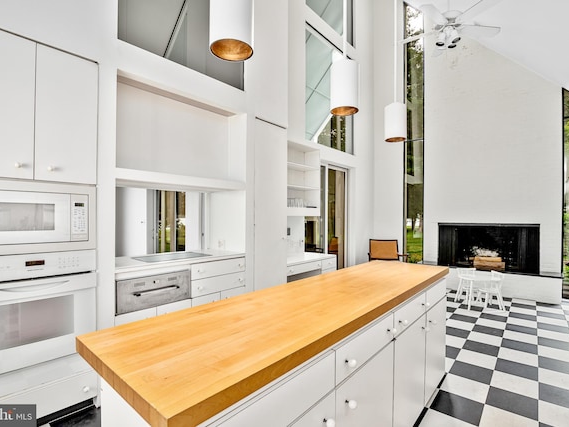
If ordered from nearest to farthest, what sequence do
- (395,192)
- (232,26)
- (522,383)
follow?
(232,26), (522,383), (395,192)

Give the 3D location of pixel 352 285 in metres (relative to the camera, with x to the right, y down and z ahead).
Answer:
(0.39, 0.41, 1.78)

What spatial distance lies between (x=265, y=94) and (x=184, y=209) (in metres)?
1.55

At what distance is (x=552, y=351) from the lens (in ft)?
9.79

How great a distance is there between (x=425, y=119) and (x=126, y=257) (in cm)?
568

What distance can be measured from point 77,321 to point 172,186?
1.35 meters

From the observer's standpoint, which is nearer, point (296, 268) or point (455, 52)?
point (296, 268)

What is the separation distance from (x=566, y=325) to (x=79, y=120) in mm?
5379

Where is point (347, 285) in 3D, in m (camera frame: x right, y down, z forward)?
(0.36, 0.42, 1.78)

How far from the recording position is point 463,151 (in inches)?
220

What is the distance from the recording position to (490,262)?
4.93 m

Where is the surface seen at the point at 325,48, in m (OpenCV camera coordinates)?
(0.69, -2.77, 5.21)

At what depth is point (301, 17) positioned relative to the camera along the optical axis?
4507mm

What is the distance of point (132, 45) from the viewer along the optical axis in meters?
2.36

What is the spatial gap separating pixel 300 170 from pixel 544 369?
11.7ft

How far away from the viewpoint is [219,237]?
3.45m

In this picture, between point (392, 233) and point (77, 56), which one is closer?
point (77, 56)

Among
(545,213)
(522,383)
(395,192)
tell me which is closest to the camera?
(522,383)

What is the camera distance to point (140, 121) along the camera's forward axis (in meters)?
2.72

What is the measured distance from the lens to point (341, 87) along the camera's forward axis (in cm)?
205

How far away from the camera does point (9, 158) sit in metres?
1.79

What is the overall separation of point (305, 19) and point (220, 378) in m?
5.06

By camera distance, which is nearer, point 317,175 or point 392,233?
point 317,175
